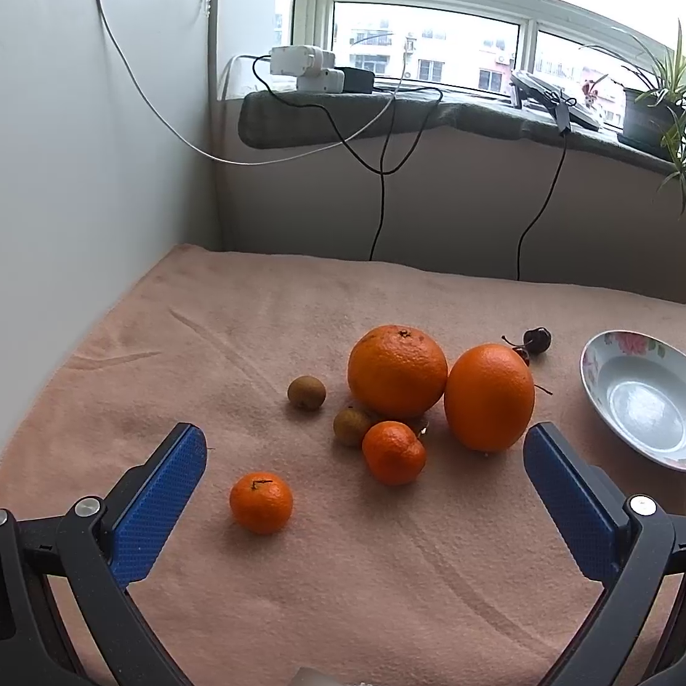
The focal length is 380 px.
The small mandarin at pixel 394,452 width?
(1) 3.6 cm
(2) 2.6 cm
(1)
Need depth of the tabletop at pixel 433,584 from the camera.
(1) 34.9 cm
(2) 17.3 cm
(2)
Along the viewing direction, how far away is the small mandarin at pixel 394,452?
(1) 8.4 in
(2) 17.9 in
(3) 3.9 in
(1)
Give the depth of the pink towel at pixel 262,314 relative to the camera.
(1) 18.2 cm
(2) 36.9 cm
(2)
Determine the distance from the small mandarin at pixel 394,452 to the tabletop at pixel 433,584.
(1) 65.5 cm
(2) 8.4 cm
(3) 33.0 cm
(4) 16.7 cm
(2)
